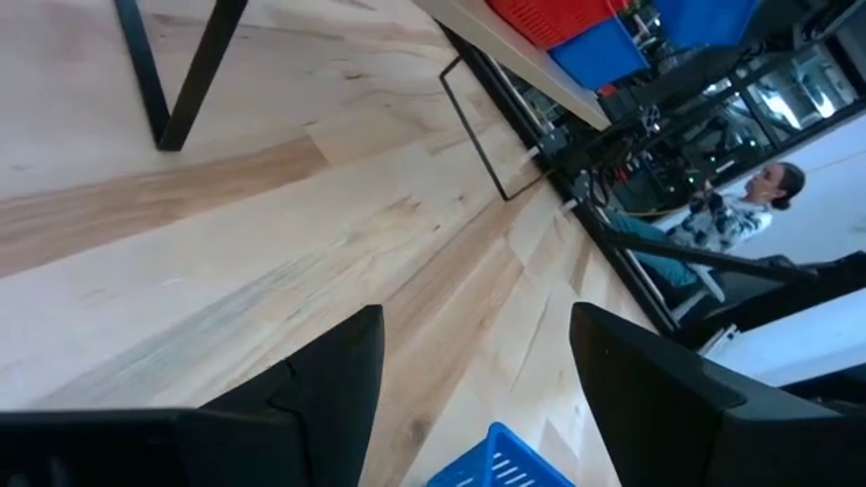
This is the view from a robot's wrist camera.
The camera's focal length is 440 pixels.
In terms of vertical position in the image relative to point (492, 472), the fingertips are further up.
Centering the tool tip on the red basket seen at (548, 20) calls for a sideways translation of 0.07m to the right.
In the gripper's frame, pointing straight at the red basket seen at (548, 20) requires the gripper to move up.
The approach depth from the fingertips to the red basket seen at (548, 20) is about 0.27m.
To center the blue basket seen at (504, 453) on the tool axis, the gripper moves 0.03m to the right and 0.13m down.
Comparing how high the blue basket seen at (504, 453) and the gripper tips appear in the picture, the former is lower.
